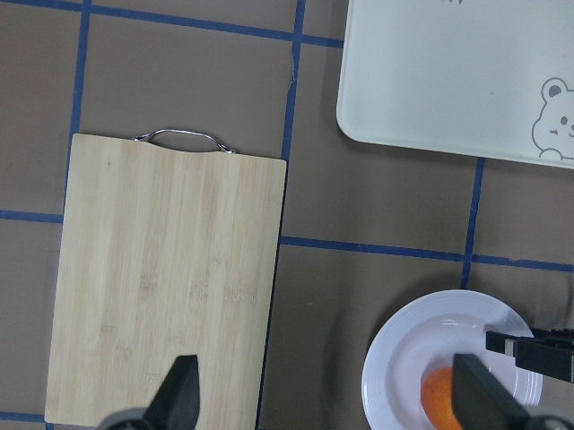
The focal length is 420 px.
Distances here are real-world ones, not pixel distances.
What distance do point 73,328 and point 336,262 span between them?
0.316m

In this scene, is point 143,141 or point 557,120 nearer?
point 143,141

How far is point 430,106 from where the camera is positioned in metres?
0.505

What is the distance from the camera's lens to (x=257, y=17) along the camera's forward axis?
0.487m

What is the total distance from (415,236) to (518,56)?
0.836 ft

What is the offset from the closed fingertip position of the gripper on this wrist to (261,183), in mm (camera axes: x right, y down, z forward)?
(-45, -97, 326)

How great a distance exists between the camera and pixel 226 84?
1.599 feet

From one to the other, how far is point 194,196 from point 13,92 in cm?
23.4

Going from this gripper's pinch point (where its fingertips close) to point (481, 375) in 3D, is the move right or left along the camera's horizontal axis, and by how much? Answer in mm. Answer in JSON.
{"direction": "right", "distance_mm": 46}

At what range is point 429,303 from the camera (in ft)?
1.593

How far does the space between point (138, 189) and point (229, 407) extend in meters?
0.279

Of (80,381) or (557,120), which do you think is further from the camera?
(557,120)

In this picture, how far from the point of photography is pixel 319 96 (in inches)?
19.57

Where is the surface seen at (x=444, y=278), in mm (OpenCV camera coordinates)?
(194, 77, 522)

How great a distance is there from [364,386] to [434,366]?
10.1 centimetres

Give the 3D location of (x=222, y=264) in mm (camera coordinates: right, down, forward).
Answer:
(-78, 56, 487)

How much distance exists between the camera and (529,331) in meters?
0.496

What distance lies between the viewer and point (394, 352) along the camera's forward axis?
1.637ft

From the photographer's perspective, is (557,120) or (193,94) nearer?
(193,94)

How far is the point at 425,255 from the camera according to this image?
1.701ft

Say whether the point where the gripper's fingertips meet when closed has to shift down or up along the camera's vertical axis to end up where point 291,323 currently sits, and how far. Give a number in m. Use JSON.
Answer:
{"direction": "down", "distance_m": 0.074}

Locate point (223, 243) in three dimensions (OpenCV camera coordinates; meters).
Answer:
(-0.077, 0.031, 0.486)

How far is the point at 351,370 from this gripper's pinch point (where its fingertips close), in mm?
387

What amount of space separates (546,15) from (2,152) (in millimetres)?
670

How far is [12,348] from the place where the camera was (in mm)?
482
